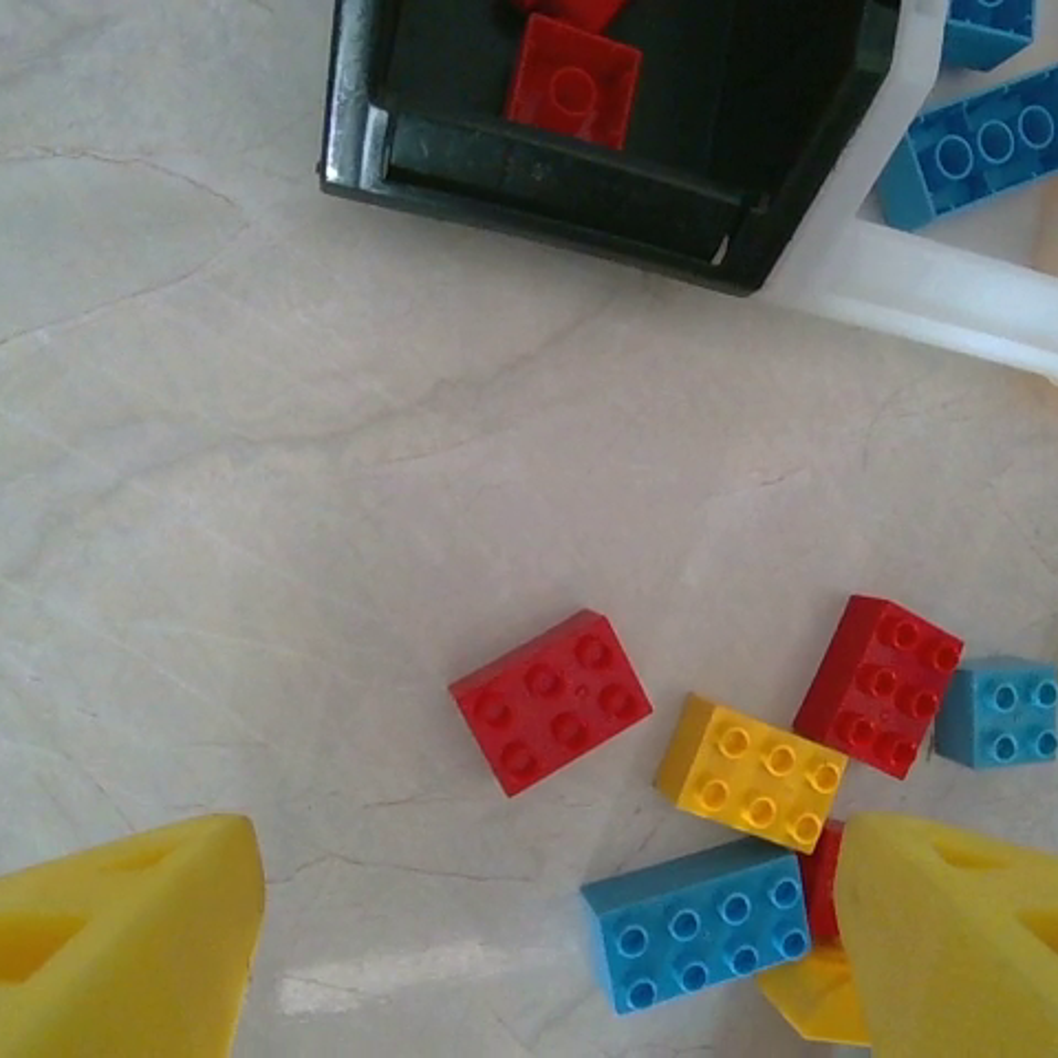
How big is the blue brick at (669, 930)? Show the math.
Actual span: about 6.3 cm
Edges: (597, 951), (801, 893)
Span in pixels = sqrt((801 - 597)^2 + (951 - 893)^2) = 212 px
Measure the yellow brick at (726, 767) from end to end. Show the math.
Actual span: about 5.1 cm
Edges: (671, 745), (829, 808)
Span in pixels = sqrt((829 - 671)^2 + (808 - 745)^2) = 170 px
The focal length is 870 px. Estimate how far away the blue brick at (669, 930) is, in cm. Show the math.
Depth = focal length * actual span / span in pixels = 870 * 6.3 / 212 = 25.9 cm
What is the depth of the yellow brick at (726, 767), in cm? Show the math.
Depth = focal length * actual span / span in pixels = 870 * 5.1 / 170 = 26.1 cm
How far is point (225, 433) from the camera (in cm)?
23.5
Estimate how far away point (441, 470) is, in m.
0.25
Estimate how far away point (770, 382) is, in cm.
27.2
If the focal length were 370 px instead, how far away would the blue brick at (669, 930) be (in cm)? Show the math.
Depth = focal length * actual span / span in pixels = 370 * 6.3 / 212 = 11.0 cm
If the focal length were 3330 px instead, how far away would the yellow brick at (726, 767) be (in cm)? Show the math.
Depth = focal length * actual span / span in pixels = 3330 * 5.1 / 170 = 99.9 cm
